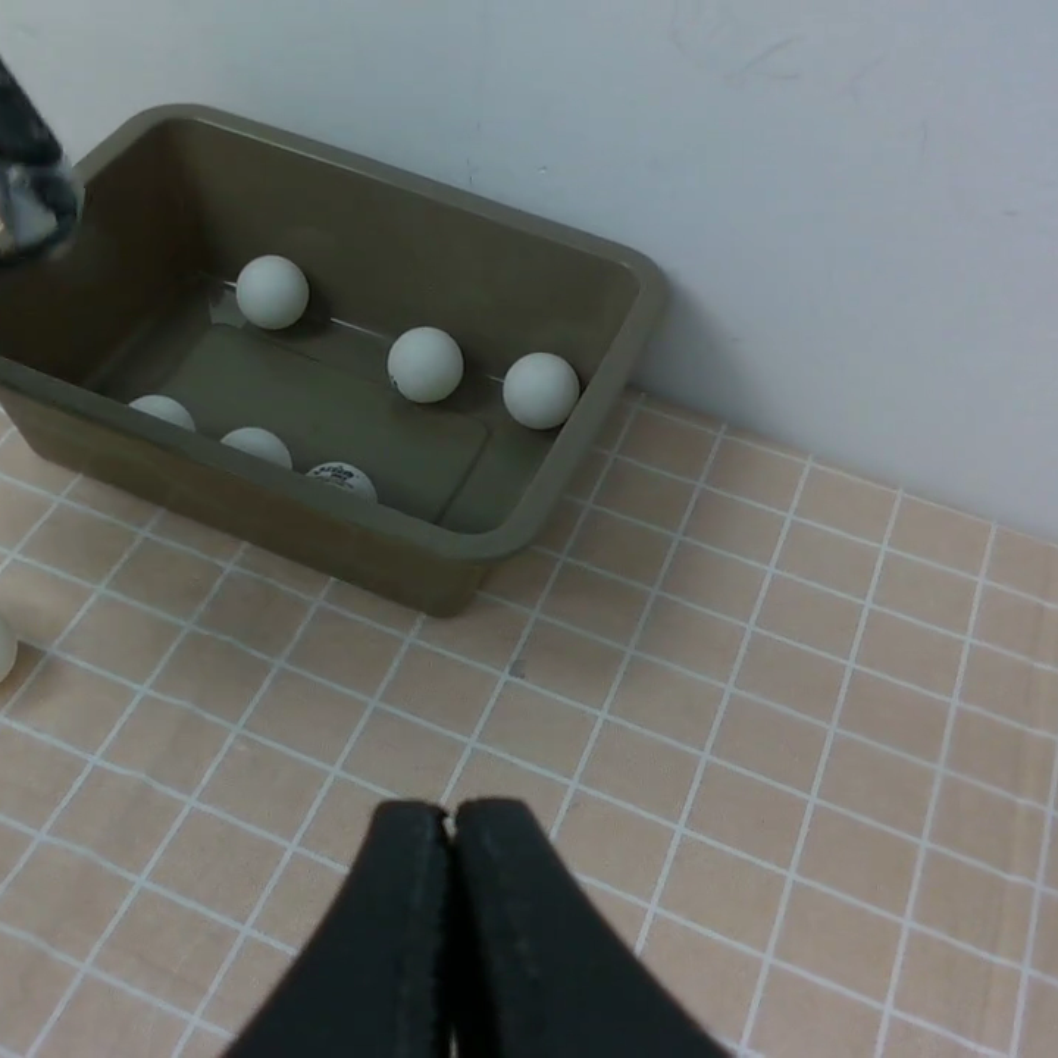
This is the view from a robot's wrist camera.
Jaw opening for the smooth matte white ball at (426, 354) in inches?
1.6 in
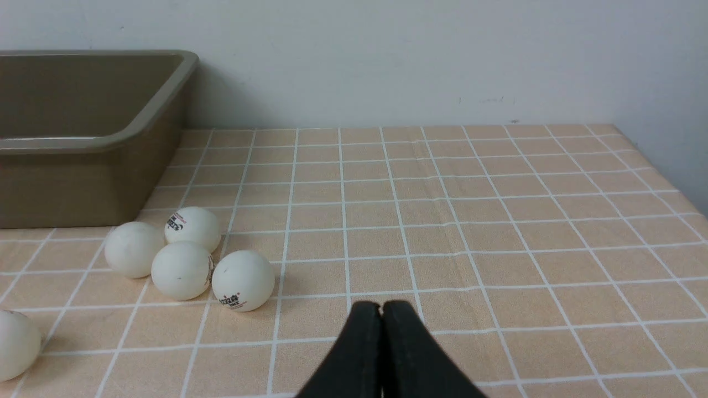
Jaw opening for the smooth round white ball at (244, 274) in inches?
1.5 in
